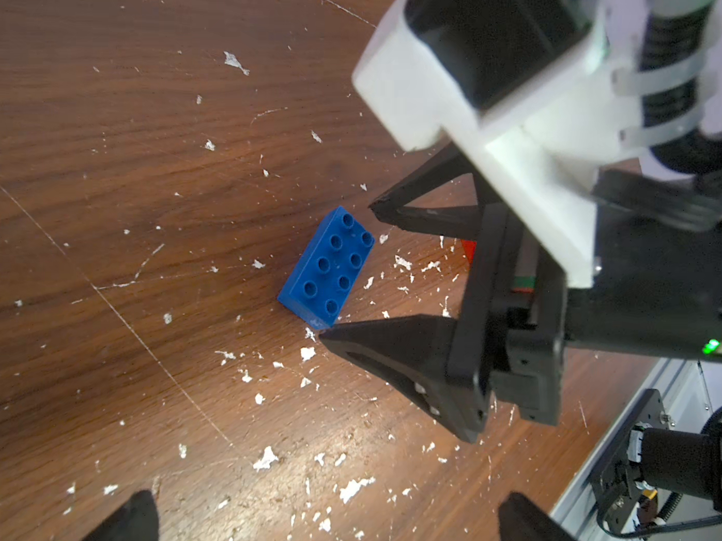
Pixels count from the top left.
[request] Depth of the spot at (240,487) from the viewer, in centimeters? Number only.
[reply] 17.0
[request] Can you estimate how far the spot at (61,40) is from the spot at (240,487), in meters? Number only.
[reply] 0.222
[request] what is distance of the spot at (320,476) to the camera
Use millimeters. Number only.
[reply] 198
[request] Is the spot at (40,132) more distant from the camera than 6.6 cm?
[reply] Yes
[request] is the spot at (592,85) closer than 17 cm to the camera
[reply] Yes
